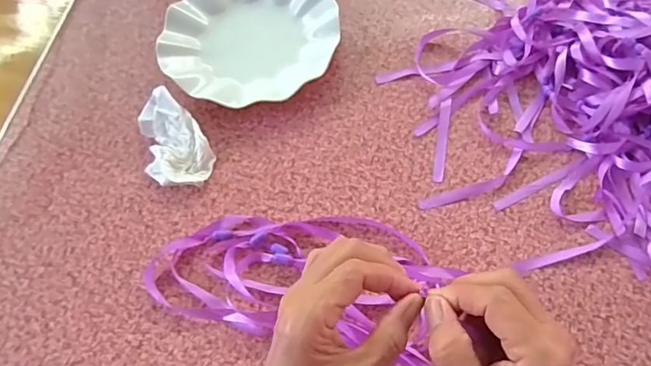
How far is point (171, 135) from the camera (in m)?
0.444
